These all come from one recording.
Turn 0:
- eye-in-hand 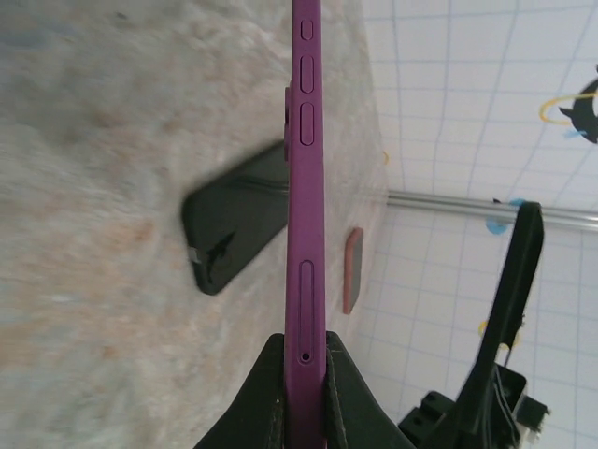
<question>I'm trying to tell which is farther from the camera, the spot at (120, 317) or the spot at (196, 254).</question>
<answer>the spot at (196, 254)</answer>
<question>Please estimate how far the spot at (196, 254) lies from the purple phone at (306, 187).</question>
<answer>roughly 159 mm</answer>
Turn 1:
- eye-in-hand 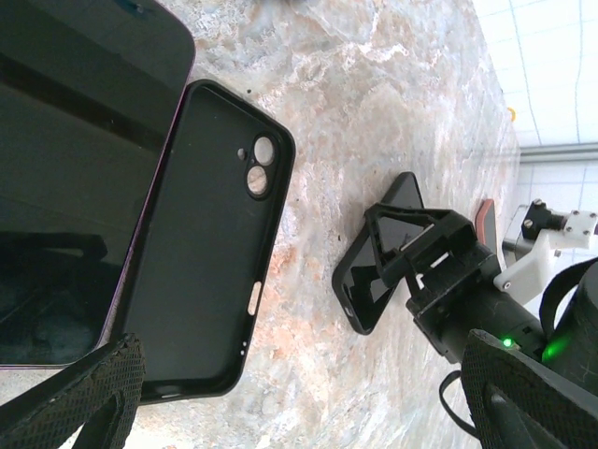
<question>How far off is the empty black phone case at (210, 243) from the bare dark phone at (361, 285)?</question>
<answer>roughly 148 mm</answer>
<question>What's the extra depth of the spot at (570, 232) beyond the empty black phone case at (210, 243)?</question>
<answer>roughly 61 mm</answer>
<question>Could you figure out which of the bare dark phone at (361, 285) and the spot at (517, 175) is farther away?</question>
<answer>the spot at (517, 175)</answer>
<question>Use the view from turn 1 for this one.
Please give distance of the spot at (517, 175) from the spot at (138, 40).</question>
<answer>roughly 877 mm</answer>
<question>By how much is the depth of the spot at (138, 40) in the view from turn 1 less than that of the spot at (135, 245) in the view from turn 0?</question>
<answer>47 mm</answer>
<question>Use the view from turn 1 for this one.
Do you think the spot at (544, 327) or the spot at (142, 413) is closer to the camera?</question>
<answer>the spot at (142, 413)</answer>
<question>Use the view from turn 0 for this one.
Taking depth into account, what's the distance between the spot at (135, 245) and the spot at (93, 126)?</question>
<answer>roughly 62 mm</answer>
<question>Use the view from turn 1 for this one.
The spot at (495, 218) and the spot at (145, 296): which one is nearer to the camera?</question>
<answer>the spot at (145, 296)</answer>
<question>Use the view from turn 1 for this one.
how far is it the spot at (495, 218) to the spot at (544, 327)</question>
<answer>roughly 471 mm</answer>
